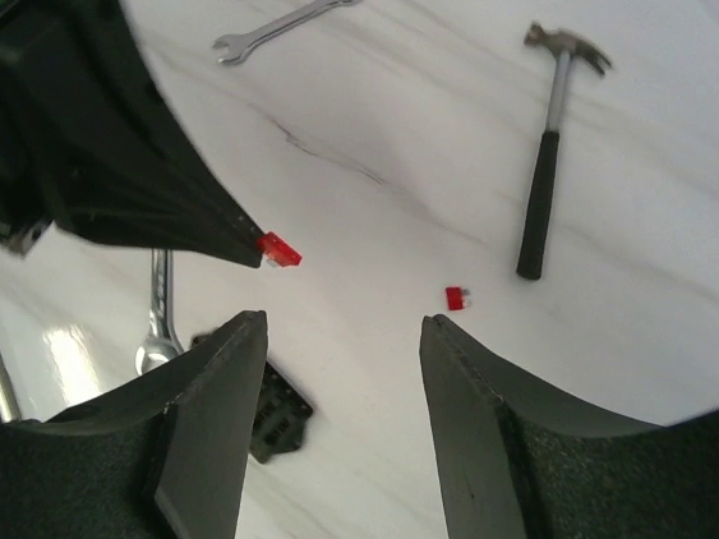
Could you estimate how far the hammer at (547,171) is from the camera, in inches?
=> 16.6 inches
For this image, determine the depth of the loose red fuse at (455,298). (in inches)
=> 15.7 inches
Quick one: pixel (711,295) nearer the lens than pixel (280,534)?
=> No
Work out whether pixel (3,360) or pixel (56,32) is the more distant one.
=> Pixel (3,360)
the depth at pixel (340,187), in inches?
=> 16.8 inches
